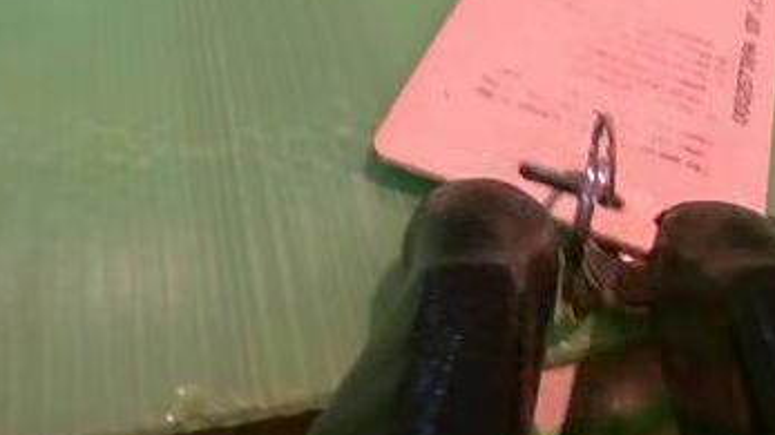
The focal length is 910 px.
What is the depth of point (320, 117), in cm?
13.2
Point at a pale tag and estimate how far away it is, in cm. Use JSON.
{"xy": [595, 12], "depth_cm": 15.5}
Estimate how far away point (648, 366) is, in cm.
11.3
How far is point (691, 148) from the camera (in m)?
0.135
